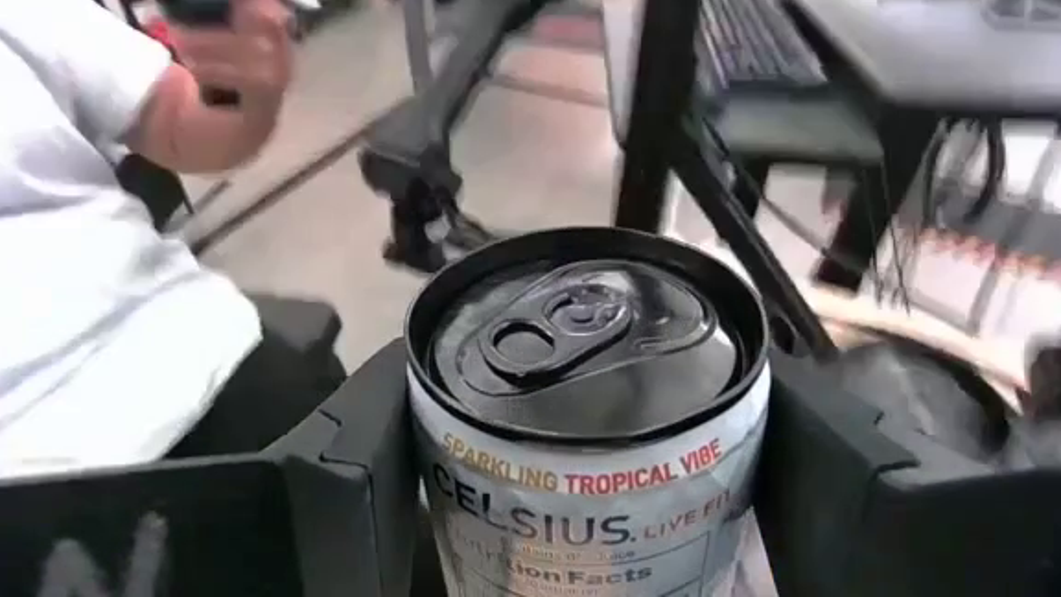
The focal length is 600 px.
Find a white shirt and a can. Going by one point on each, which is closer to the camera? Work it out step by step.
White shirt: at (94, 336), depth: about 47.5 cm
Can: at (586, 332), depth: about 9.0 cm
Compare the depths: 9.0 < 47.5
Closer: can
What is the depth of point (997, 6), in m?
0.92
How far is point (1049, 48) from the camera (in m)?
0.80
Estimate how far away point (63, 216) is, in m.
0.47
